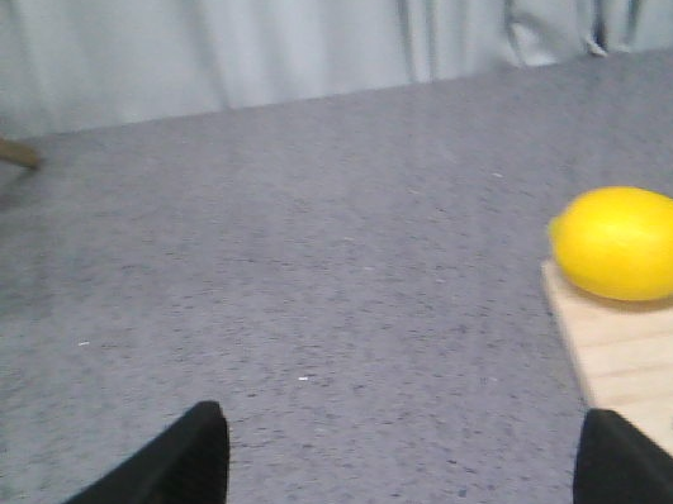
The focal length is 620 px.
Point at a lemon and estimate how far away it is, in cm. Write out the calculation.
Position in the image: (630, 243)
Opposite edges: (602, 188), (657, 298)
Size in pixels = sqrt((657 - 602)^2 + (298 - 188)^2) = 123 px
Real size ≈ 7.0 cm
Distance from the camera = focal length * real size / size in pixels = 620 * 7.0 / 123 = 35.3 cm
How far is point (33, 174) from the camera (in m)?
0.60
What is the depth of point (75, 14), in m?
0.58
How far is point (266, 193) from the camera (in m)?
0.54
